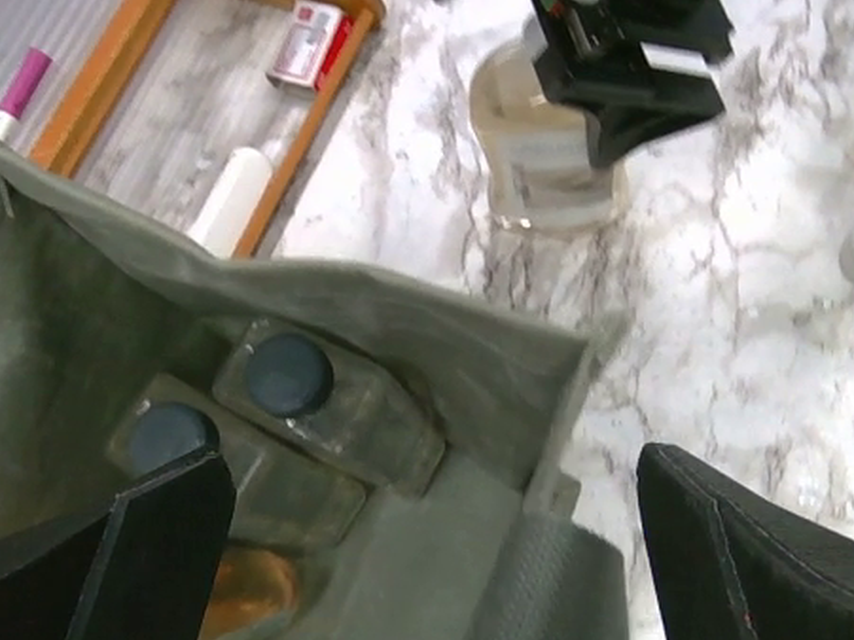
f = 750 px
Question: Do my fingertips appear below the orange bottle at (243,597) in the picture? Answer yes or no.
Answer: no

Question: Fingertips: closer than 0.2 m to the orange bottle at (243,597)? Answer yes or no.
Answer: no

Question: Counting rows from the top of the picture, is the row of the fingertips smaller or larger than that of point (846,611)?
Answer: smaller

